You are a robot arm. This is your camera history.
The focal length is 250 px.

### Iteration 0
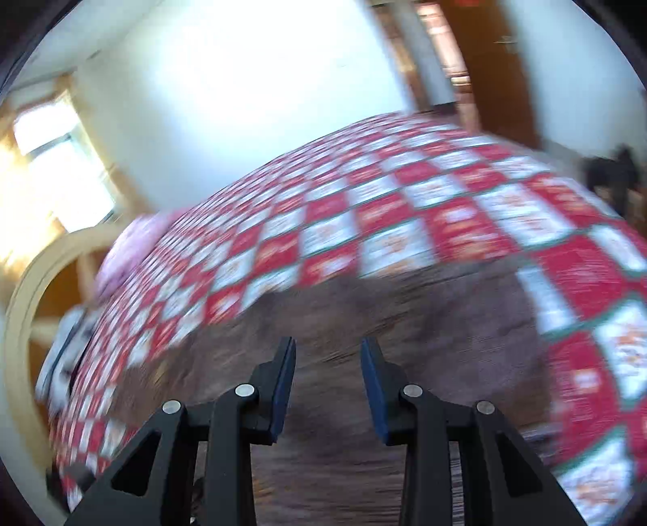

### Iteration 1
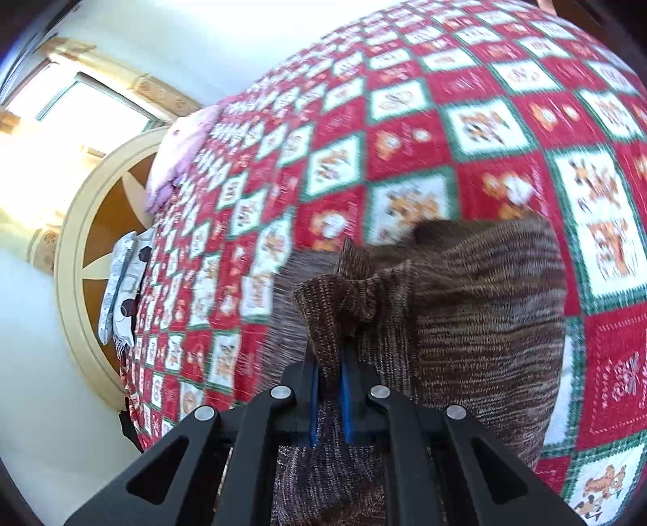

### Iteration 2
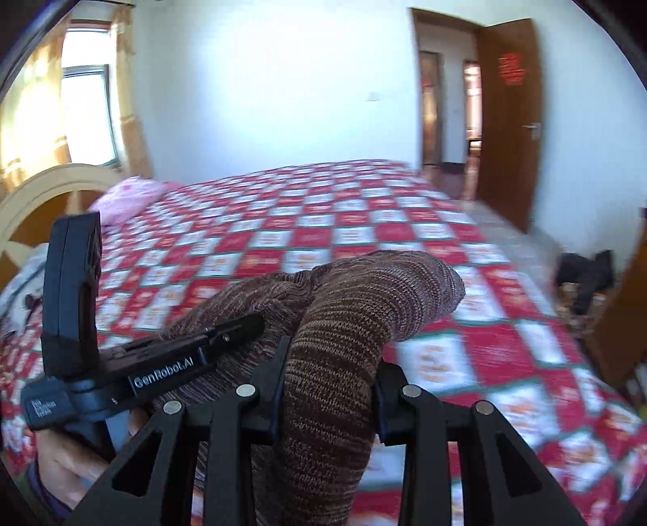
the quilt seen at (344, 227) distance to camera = 58.1 cm.
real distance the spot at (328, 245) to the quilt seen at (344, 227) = 9.1 cm.
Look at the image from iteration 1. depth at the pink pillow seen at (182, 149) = 93.2 cm.
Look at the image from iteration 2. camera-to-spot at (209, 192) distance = 108.7 cm.
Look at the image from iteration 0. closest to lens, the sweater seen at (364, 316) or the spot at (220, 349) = The sweater seen at (364, 316).
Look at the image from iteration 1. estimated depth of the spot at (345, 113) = 32.3 cm.
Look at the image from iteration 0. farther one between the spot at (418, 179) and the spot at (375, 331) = The spot at (418, 179).
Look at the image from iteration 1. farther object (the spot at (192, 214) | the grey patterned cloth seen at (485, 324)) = The spot at (192, 214).
